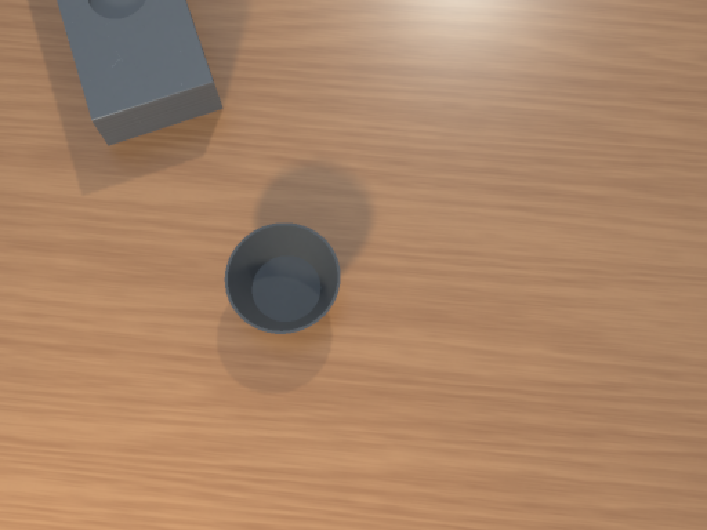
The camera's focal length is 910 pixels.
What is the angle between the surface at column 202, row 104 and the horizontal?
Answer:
90°.
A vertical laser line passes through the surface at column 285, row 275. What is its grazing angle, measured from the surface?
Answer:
90°.
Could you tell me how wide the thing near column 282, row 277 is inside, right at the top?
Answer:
6.1 cm.
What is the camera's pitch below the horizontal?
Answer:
73°.
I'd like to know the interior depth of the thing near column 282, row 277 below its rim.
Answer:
2.3 cm.
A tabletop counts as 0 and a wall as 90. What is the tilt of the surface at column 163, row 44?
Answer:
0°.
